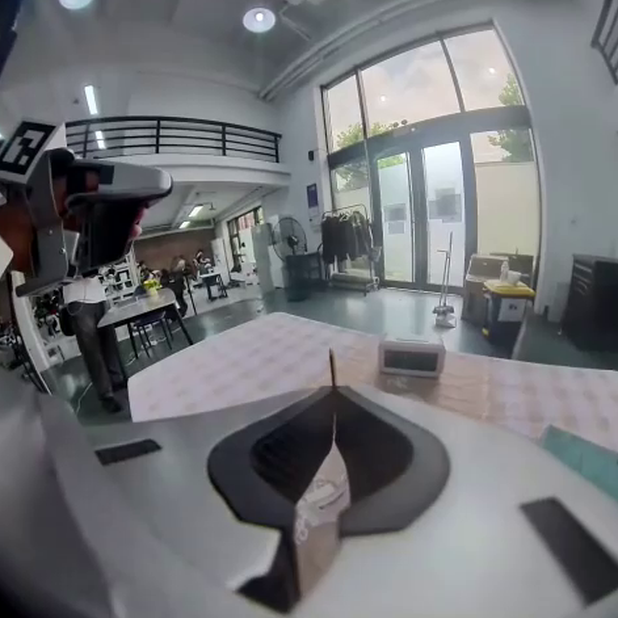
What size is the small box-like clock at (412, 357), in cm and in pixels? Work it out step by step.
Actual span ≈ 13.3 cm
Edges: (377, 353), (444, 361)
Span in the image = √((444 − 377)² + (361 − 353)²) = 67 px
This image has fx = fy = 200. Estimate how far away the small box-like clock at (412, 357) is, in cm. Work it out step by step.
Distance = focal length × actual span / span in the image = 200 × 13.3 / 67 = 39.7 cm
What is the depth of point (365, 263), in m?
3.885
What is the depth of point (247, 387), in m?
0.377
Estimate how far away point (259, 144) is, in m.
3.637
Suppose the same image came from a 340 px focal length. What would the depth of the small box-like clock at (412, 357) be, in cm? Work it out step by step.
Distance = focal length × actual span / span in the image = 340 × 13.3 / 67 = 67.5 cm
